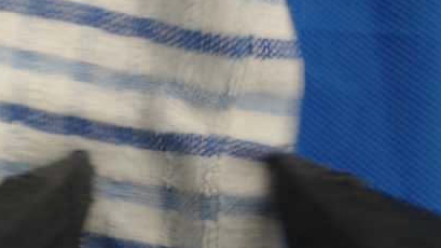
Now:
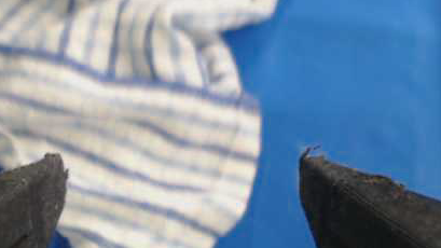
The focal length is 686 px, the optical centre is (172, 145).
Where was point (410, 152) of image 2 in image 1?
out of view
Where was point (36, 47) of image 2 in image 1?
out of view
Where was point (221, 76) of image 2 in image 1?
out of view
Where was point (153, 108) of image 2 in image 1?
out of view
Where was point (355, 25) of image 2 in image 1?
out of view
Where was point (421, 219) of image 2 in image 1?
on the gripper
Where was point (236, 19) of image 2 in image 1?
out of view
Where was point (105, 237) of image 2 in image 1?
out of view
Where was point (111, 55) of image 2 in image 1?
out of view
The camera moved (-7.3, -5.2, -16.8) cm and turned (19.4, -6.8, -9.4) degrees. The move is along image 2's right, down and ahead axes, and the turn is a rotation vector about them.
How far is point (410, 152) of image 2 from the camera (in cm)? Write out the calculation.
In image 1: out of view, so can't triangulate
Depth by eye ≈ 36.6 cm
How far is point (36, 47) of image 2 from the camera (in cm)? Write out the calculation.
In image 1: out of view, so can't triangulate
Depth by eye ≈ 38.3 cm
